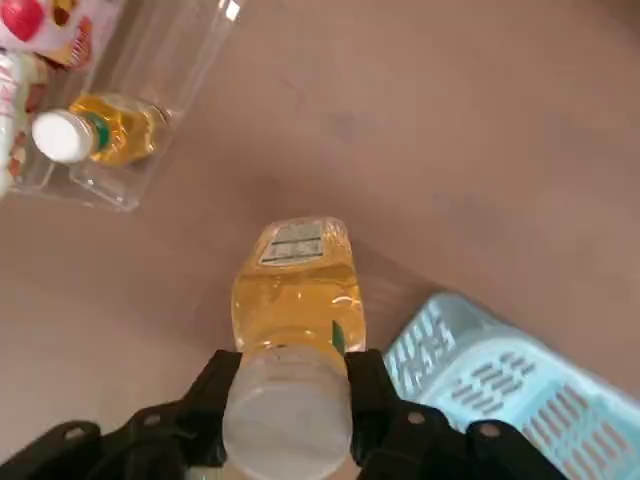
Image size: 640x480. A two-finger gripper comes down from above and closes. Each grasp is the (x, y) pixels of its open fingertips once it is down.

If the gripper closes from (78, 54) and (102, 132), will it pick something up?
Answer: No

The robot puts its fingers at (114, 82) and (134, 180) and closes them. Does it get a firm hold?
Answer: No

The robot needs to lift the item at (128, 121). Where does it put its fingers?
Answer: [[71, 96], [92, 170]]

